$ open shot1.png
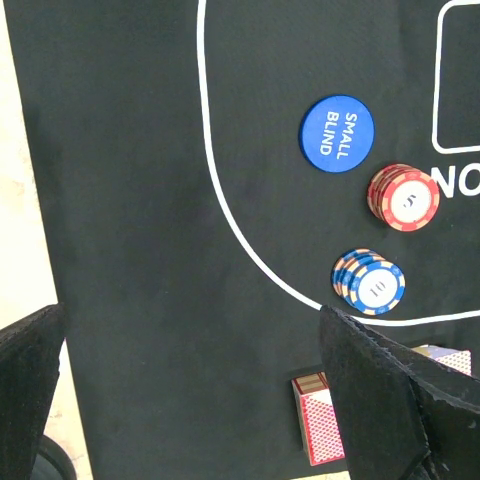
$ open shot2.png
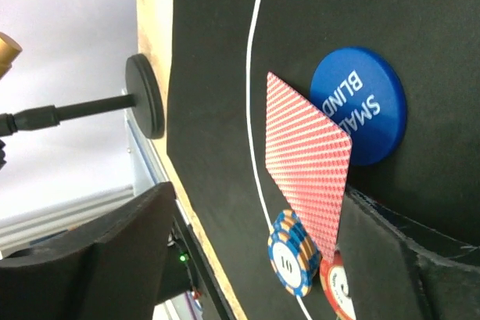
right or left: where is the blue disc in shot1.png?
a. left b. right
b
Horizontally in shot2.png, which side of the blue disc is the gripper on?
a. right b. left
b
